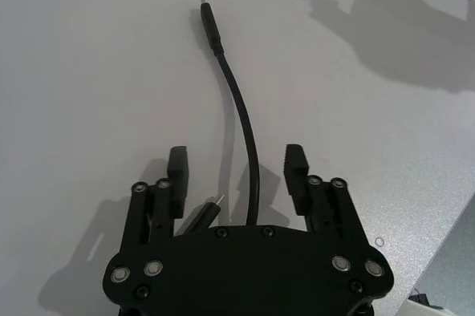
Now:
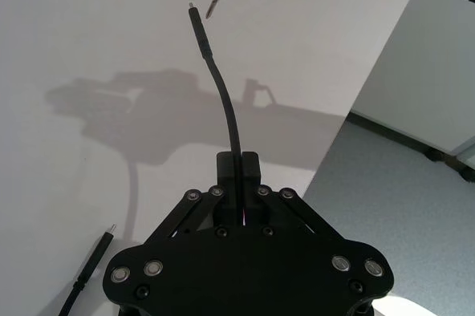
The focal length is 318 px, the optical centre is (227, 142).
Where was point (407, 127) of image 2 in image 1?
out of view
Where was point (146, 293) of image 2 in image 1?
on the gripper
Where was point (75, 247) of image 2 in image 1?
hidden
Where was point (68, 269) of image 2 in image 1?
hidden
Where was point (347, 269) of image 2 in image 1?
on the gripper
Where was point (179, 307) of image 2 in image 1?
on the gripper
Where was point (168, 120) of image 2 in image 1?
[292, 71]
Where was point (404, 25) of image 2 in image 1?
out of view
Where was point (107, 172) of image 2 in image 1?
[213, 125]
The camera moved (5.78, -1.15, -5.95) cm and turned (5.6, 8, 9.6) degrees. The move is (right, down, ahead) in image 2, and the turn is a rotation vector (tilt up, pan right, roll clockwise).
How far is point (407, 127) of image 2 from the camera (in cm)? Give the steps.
In image 1: out of view, so can't triangulate
Depth ~ 124.3 cm
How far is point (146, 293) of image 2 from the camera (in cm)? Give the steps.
In image 1: it moves with the camera, so can't triangulate
Depth ~ 9.5 cm
